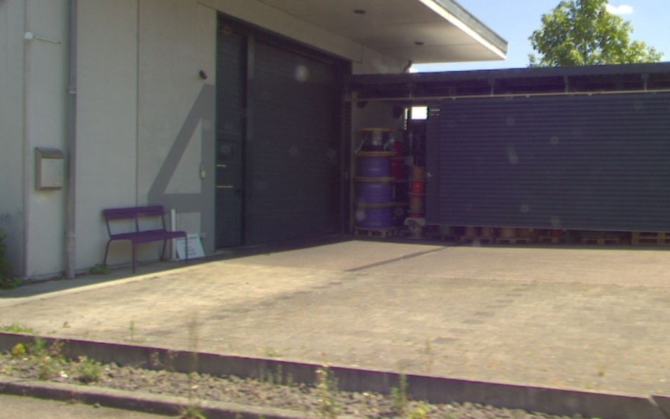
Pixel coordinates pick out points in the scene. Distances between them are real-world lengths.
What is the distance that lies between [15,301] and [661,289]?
24.6ft

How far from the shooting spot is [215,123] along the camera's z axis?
1259 centimetres

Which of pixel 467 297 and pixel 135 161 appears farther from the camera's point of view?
pixel 135 161

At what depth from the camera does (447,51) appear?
1769 centimetres

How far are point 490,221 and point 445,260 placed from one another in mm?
3404

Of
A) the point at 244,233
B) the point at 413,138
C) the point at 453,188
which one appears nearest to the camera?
the point at 244,233

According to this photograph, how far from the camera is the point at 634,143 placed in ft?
43.2

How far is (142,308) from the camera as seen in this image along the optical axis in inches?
303

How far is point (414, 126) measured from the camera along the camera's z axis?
19.8m

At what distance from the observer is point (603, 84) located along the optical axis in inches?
600

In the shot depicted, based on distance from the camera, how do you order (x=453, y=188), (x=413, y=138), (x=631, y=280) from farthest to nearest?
(x=413, y=138)
(x=453, y=188)
(x=631, y=280)

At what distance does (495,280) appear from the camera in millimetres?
9148

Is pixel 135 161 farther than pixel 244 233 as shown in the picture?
No

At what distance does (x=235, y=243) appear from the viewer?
547 inches

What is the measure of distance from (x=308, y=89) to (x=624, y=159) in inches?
284

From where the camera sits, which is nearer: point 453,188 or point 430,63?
point 453,188

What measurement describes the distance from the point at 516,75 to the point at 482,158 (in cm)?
191

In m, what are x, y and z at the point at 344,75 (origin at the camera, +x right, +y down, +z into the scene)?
(0.27, -3.18, 17.09)

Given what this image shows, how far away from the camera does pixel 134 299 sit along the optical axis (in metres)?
8.33

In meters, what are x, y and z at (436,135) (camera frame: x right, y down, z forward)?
(2.33, -1.64, 15.48)

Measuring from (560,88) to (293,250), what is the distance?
7.49 m

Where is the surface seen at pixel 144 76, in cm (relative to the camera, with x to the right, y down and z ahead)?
(-286, -198, 1113)

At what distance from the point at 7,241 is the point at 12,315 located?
248 cm
